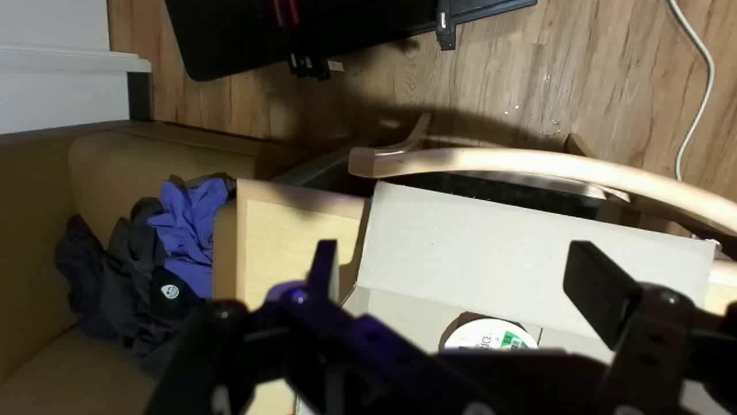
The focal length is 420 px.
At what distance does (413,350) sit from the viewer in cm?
8.8

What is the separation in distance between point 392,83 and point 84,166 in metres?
0.86

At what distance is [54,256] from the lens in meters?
1.02

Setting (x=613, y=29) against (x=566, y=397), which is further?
(x=613, y=29)

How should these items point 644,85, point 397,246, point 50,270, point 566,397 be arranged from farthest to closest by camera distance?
point 644,85, point 50,270, point 397,246, point 566,397

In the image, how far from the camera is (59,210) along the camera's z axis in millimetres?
1037

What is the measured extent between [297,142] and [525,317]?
1059 millimetres

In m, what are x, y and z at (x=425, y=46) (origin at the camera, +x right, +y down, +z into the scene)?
(0.161, -0.486, 1.259)

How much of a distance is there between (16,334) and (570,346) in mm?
1157

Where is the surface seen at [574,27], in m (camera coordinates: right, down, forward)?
(0.560, -0.503, 1.166)

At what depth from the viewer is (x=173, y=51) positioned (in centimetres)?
139.8

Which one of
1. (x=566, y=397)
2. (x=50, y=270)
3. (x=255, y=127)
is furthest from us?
(x=255, y=127)

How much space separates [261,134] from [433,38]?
63.5cm

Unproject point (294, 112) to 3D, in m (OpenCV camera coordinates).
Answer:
(-0.253, -0.318, 1.386)

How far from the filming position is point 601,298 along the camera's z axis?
13.4cm

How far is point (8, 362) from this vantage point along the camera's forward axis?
0.96 metres

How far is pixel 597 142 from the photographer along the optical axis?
122.2 cm

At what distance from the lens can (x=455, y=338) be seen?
615mm

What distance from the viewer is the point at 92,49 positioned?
4.181ft

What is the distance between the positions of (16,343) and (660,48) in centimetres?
175.7

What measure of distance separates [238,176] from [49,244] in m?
0.48

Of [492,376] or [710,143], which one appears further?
[710,143]

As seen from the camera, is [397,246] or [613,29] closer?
[397,246]
